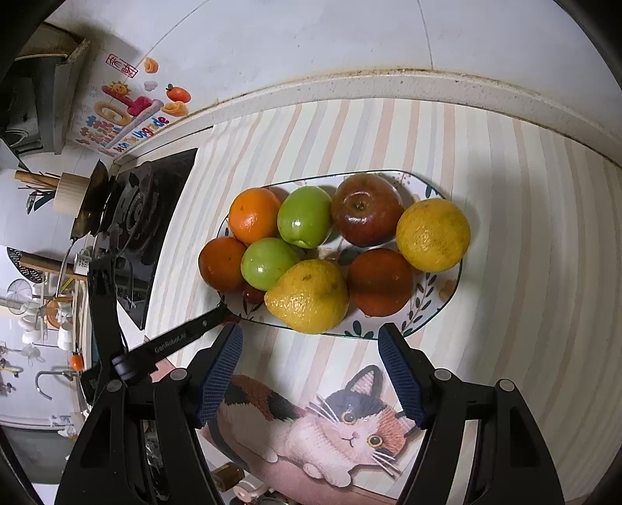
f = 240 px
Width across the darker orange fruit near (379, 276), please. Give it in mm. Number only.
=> 50
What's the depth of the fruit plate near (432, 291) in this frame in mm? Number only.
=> 184
